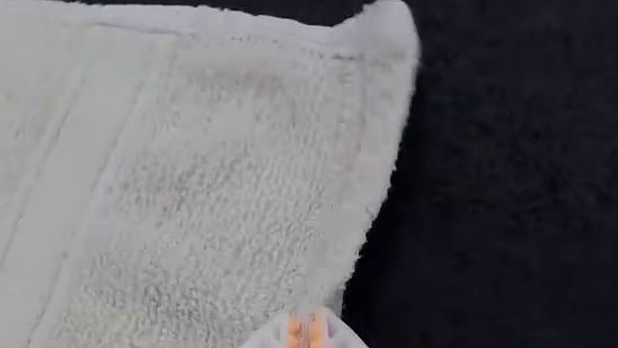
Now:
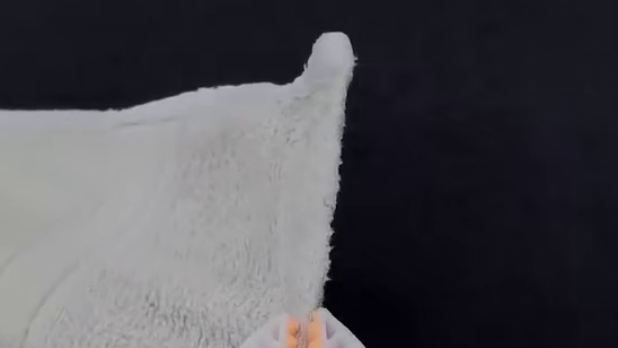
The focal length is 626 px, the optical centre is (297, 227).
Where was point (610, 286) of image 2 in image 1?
out of view
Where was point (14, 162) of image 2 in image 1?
out of view
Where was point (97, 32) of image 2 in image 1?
out of view
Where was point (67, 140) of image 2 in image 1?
out of view
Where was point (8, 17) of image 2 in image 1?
out of view
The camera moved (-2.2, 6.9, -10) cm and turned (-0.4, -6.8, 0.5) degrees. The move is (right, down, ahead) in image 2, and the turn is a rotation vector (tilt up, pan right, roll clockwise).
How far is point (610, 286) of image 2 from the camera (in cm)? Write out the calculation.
Match in image 1: out of view, so can't triangulate
Estimated depth: about 17.2 cm
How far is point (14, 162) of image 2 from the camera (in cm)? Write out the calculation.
Match in image 1: out of view, so can't triangulate
Estimated depth: about 24.3 cm
